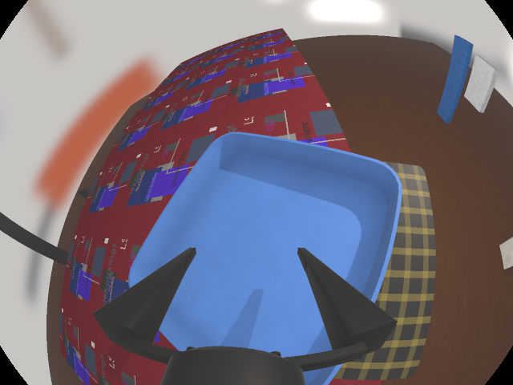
In the wrist view, how should the gripper be shifted to sit in line with pixel <260, 286>? Round it.
2 cm right; 6 cm down
Fingertip proximity: pixel <282, 164> or the bin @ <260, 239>?
The bin
Forward gap along the approach axis between gripper tips and pixel <386, 166>? Round it.
3 cm
does the gripper need to shift left to line up with pixel <386, 166>
True or false?
False
How far is pixel <260, 286> from where the picture was taken? Round it.
21 cm
